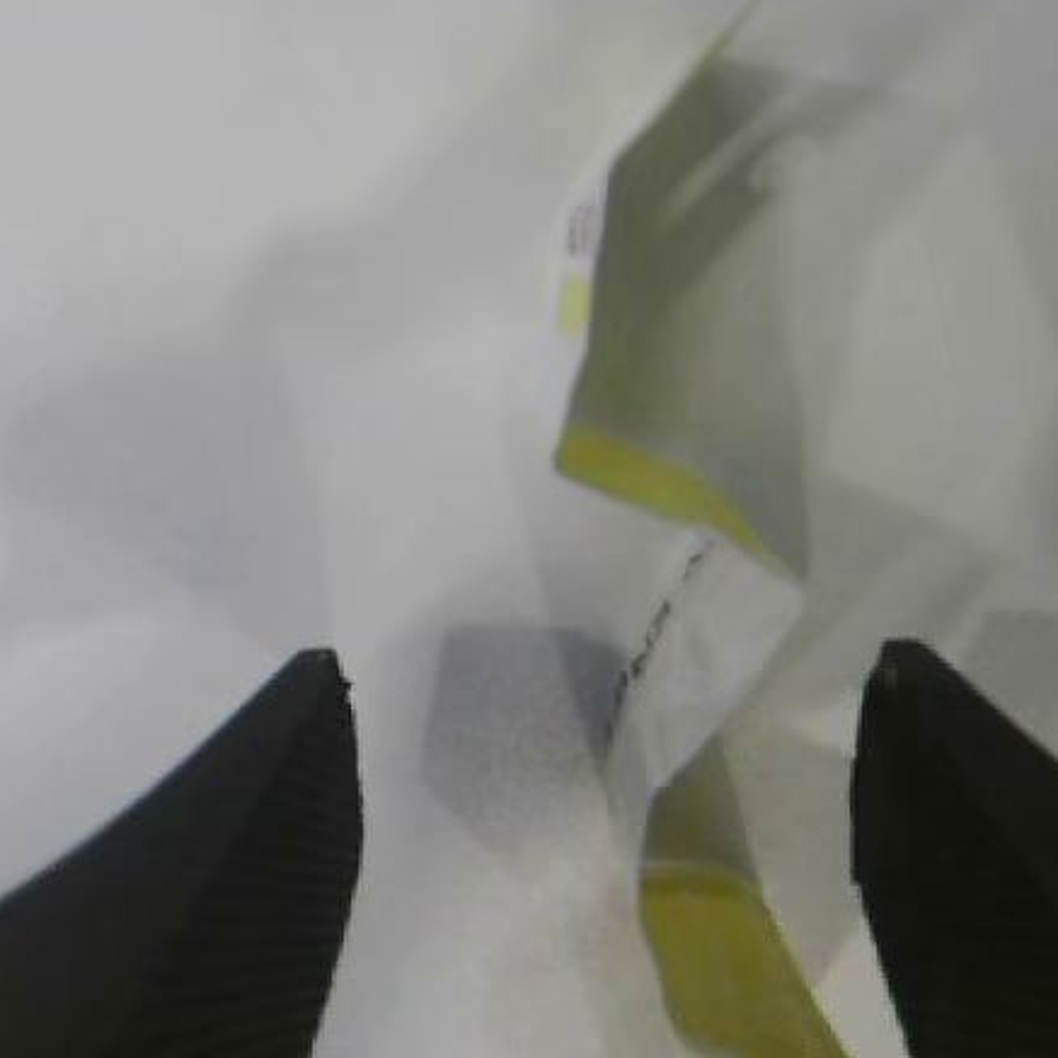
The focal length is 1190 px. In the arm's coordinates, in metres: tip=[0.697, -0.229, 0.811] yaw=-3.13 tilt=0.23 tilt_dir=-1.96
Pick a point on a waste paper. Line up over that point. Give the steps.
Waste paper: at (683, 625)
Going straight down, the gripper lands at: (586, 624)
Gap right in the image ~ 0.011 m
Gap up in the image ~ 0.000 m
Image right, in the arm's axes = (cos(yaw), sin(yaw)) = (cos(-3.13), sin(-3.13)) = (-1.000, -0.012)
Image up, in the arm's axes = (-sin(yaw), cos(yaw)) = (0.012, -1.000)
Move = gap right * image right + gap up * image up = 0.011 * (-1.000, -0.012) + 0.000 * (0.012, -1.000) = (-0.011, 0.000) m
New position = tip + move = (0.697, -0.229) + (-0.011, 0.000) = (0.686, -0.229) m
Distance to move = sqrt((-0.011)**2 + 0.000**2) = 0.011 m
Lined up before the move (within 0.02 m)? 0.011 < 0.02, so yes
